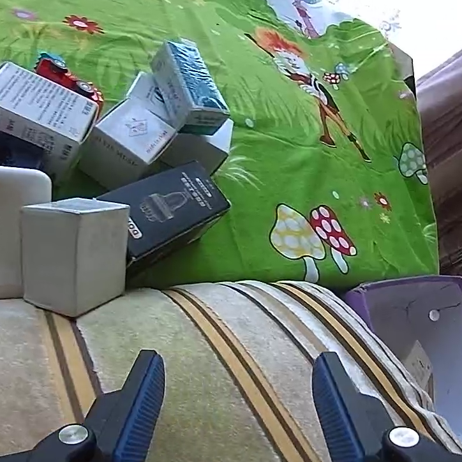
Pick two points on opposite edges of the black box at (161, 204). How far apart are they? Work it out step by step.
Real size ≈ 4.3 cm
Opposite edges: (147, 176), (181, 244)
Apparent size = √((181 − 147)² + (244 − 176)²) = 76 px
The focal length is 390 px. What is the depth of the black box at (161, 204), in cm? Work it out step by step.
Depth = focal length × real size ÷ apparent size = 390 × 4.3 ÷ 76 = 22.1 cm
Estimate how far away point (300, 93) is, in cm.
48.8
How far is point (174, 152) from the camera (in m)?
0.269
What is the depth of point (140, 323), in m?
0.165
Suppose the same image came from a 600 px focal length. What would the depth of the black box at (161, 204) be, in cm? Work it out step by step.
Depth = focal length × real size ÷ apparent size = 600 × 4.3 ÷ 76 = 33.9 cm
